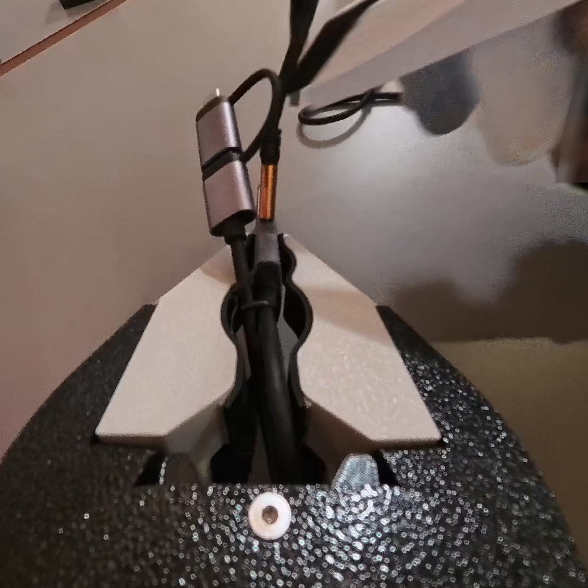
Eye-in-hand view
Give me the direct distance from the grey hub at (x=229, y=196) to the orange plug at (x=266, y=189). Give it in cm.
Approximately 2.7 centimeters.

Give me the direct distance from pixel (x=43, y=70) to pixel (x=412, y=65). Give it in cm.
Approximately 36.5 centimeters.

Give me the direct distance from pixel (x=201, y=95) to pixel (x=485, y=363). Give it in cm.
Approximately 25.9 centimeters.

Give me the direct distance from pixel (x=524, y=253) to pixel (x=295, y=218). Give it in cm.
Approximately 11.7 centimeters.

